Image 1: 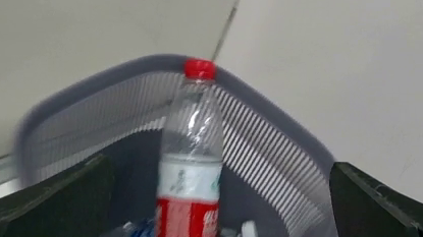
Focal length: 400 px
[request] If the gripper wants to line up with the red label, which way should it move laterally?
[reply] Left.
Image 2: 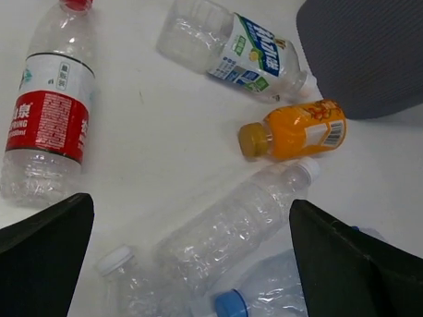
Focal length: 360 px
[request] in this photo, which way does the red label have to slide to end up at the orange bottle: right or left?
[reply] Right.
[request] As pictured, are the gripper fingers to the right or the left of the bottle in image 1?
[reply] Right.
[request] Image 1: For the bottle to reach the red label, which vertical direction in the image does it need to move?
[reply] Down.
